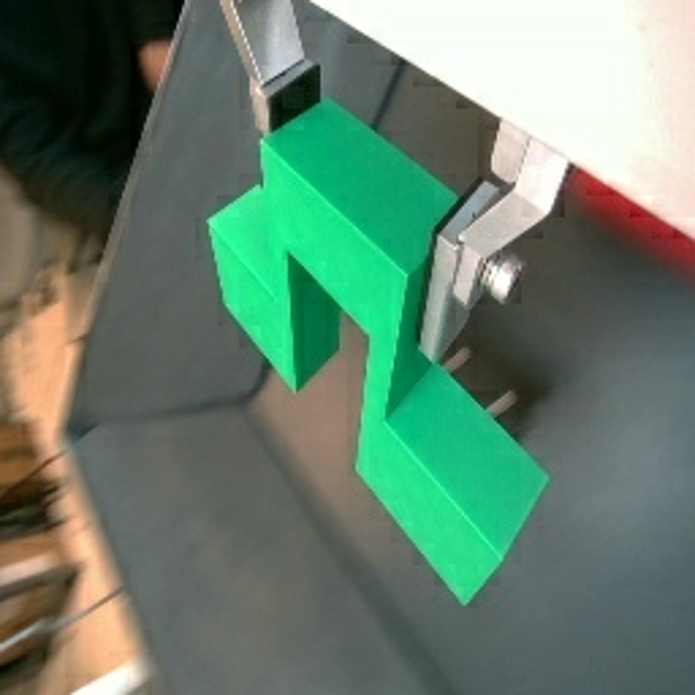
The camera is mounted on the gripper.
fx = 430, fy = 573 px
Query: Assess if point (566, 552) is at a larger distance from the camera than point (337, 156).
1: Yes 2: No
Result: 1: Yes
Query: Assess if point (677, 528) is at a larger distance from the camera than point (299, 528).
1: Yes 2: No
Result: 2: No
Query: Assess if point (517, 199) is at a larger distance from the camera than point (188, 240).
1: Yes 2: No
Result: 2: No
Query: From where this photo was taken, how far away is point (677, 267)?
1: 319 mm 2: 149 mm
Result: 1: 319 mm
